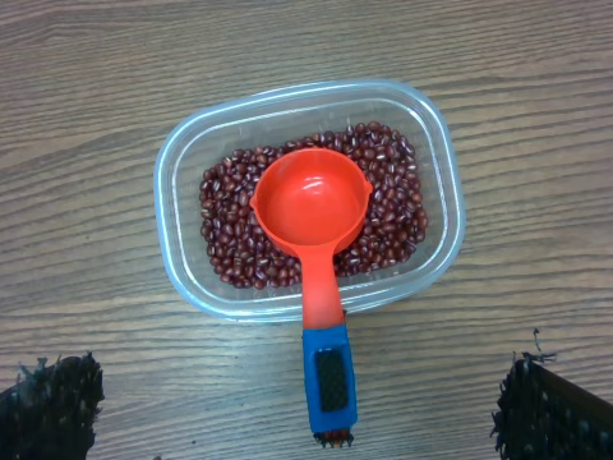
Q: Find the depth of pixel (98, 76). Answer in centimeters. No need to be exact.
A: The camera is 30 centimeters from pixel (98, 76).
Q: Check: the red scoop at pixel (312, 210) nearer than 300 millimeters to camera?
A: yes
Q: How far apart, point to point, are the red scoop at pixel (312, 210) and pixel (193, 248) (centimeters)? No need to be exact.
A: About 7 centimeters apart.
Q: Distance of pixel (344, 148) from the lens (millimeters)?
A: About 249 millimeters from the camera.
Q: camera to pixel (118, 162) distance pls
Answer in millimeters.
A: 297 millimeters or so.
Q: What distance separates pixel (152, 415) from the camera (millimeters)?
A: 281 millimeters.
